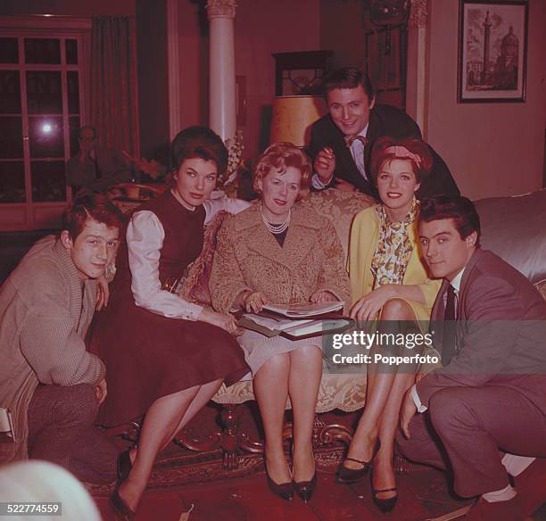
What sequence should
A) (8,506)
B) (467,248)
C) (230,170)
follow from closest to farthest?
(8,506) → (467,248) → (230,170)

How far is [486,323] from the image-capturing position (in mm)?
2008

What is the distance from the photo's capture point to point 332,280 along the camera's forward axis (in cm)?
250

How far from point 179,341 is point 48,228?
656cm

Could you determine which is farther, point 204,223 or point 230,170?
point 230,170

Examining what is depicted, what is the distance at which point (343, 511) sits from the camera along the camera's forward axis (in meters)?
2.18

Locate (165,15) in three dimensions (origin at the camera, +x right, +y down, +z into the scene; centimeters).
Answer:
(-108, -247, 666)

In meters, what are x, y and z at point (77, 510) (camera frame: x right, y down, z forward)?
(-0.61, 0.78, 2.05)

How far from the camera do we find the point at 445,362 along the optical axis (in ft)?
7.54

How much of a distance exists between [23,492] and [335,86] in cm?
191

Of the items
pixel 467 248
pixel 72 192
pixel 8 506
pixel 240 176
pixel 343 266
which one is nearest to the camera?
pixel 8 506

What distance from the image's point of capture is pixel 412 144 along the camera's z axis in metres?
2.50

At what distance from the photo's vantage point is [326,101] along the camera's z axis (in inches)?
117

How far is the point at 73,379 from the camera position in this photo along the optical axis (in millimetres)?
2014

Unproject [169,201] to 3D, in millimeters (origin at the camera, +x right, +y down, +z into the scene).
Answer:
(-376, -216, 2408)

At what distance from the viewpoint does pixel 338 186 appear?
9.96 feet

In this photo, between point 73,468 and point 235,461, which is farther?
point 235,461

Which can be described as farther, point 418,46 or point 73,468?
point 418,46

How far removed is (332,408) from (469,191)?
141 inches

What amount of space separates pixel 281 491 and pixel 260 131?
560cm

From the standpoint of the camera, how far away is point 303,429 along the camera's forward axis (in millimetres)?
2199

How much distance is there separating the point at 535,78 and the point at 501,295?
3941 millimetres

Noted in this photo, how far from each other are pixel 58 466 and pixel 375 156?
5.09ft
